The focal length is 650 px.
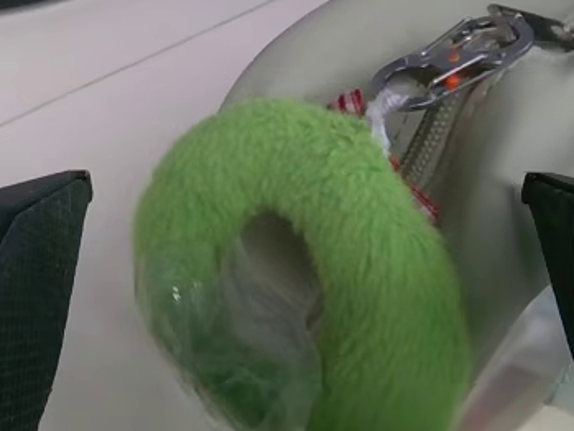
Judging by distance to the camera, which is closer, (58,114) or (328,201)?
(328,201)

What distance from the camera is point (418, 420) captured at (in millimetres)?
95

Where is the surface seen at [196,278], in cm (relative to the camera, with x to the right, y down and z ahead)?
(-1.5, 1.0, 10.5)

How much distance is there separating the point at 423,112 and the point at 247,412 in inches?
2.31

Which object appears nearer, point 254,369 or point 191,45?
point 254,369

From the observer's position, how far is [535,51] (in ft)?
0.40

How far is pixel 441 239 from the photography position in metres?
0.10

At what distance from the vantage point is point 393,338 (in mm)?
92

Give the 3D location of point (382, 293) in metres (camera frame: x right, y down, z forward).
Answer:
(0.013, 0.011, 0.093)

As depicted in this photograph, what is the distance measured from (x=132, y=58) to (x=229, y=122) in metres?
0.29

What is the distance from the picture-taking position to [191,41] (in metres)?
0.39

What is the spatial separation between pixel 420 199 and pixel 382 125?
0.01 meters

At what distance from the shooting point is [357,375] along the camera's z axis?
0.306 feet

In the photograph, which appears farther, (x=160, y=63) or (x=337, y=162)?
(x=160, y=63)

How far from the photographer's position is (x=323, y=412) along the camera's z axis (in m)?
0.10

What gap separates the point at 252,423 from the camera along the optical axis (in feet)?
0.34

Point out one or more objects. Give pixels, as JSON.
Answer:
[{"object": "plush keychain", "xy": [301, 303]}]

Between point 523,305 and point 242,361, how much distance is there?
0.04 metres
